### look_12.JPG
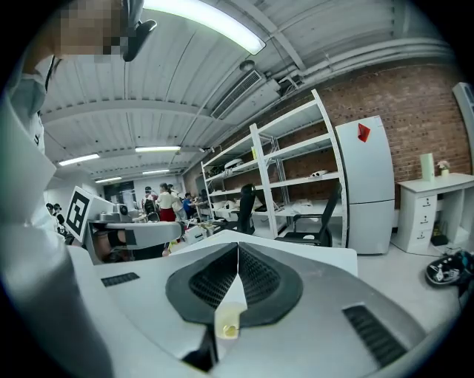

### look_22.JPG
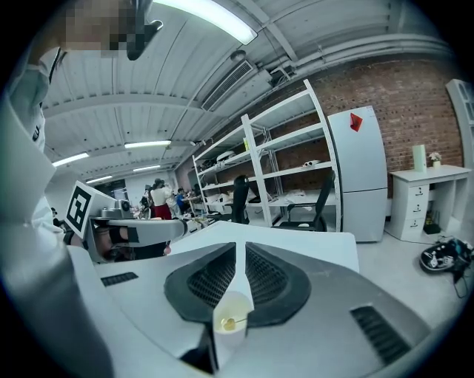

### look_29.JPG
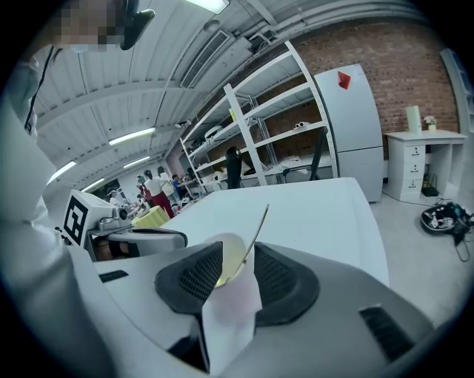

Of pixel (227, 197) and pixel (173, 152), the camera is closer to pixel (227, 197).
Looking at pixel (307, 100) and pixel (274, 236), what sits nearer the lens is pixel (274, 236).
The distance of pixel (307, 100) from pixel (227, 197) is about 1.8 m.
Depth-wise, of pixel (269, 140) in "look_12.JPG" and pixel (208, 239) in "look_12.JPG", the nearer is pixel (208, 239) in "look_12.JPG".
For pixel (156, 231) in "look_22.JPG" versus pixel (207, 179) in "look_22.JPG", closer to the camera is pixel (156, 231) in "look_22.JPG".
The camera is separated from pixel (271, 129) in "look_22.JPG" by 1.9 m.
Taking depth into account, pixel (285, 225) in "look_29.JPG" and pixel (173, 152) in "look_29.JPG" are 5.6 m apart.
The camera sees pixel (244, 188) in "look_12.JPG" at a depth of 1.5 m.
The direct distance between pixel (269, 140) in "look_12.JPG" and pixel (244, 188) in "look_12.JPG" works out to 1.2 m.
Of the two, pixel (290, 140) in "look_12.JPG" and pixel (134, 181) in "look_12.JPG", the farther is pixel (134, 181) in "look_12.JPG".
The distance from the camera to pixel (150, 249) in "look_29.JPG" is 0.1 m.
